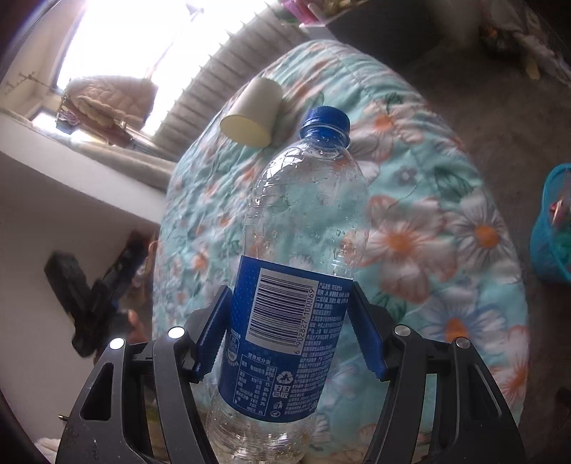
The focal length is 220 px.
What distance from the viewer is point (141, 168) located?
1.322 metres

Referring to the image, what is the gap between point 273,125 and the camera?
0.295 meters

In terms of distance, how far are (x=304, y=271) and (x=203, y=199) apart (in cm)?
36.6

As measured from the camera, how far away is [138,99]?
1.359 m

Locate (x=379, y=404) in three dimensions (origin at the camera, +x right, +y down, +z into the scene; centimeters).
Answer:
(6.9, 13.3, 12.5)

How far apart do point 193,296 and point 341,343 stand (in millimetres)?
263

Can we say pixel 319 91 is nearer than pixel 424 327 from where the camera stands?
No

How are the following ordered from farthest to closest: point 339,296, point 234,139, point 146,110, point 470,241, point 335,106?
point 146,110 > point 234,139 > point 335,106 > point 470,241 > point 339,296

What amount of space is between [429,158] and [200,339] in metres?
0.204

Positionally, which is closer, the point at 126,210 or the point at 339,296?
the point at 339,296

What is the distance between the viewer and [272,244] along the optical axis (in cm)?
10.9

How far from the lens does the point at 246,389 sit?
3.30 inches

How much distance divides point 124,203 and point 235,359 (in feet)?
5.089

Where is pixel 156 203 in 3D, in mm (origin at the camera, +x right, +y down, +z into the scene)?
(-980, -235, 1359)

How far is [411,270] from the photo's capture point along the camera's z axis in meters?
0.143

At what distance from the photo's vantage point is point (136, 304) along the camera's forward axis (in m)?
1.251

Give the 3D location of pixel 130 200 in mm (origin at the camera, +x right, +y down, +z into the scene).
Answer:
(-1115, -246, 1198)

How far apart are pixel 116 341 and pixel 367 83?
322mm

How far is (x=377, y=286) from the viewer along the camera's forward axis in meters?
0.157

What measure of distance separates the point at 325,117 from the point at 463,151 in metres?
0.131

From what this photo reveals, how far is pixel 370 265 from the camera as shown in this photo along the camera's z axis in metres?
0.164

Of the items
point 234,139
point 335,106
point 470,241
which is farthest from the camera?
point 234,139

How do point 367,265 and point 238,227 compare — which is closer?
point 367,265
